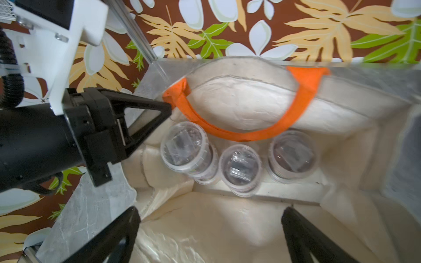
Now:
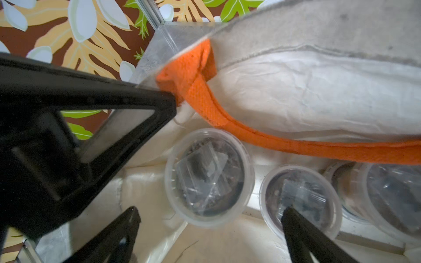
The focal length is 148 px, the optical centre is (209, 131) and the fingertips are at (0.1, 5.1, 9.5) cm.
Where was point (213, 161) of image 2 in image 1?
[188, 139]
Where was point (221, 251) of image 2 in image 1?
[200, 214]
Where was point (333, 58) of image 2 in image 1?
[238, 79]
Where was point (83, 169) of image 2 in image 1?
[130, 137]
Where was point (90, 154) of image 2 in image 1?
[131, 132]
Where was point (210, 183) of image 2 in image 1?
[186, 150]
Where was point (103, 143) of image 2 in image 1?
[137, 127]
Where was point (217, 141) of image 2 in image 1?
[190, 129]
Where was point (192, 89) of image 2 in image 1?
[179, 99]
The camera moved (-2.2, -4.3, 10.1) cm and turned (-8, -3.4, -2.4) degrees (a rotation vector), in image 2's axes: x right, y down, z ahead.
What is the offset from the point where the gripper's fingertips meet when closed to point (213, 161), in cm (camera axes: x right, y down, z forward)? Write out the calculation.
In image 1: (188, 139)
Lens distortion: small
With the camera's turn undone = (188, 139) rotated by (8, 3.4, 2.4) degrees = (197, 118)
Parallax in y = 118 − 161 = -43 px
Pixels from centre = 118 − 131 = -13 px
Depth = (focal length × move down − pixels from centre × move ahead) / parallax = (148 × (-4.3) − (-13) × 10.1) / (-43) = (-636.4 − (-131.3)) / (-43) = -505.1 / (-43) = 11.7 cm
Right of the camera ≈ 0.3 cm
Down from the camera ≈ 2.2 cm
Offset = (right, down, depth) − fingertips = (0.3, 2.2, 11.7) − (0.1, 5.1, 9.5) = (0.2, -2.9, 2.2) cm
Is that point where the fingertips would close? no
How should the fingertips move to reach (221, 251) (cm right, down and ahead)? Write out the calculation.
In image 1: (200, 214)
Lens distortion: small
With the camera's turn undone = (200, 214) rotated by (8, 3.4, 2.4) degrees = (206, 188)
Parallax in y = 188 − 251 = -63 px
Pixels from centre = 188 − 131 = 57 px
Depth = (focal length × move down − pixels from centre × move ahead) / parallax = (148 × (-4.3) − 57 × 10.1) / (-63) = (-636.4 − 575.7) / (-63) = -1212.1 / (-63) = 19.2 cm
Right of the camera ≈ 1.6 cm
Down from the camera ≈ 14.7 cm
Offset = (right, down, depth) − fingertips = (1.6, 14.7, 19.2) − (0.1, 5.1, 9.5) = (1.5, 9.6, 9.7) cm
Is that point where the fingertips would close? no
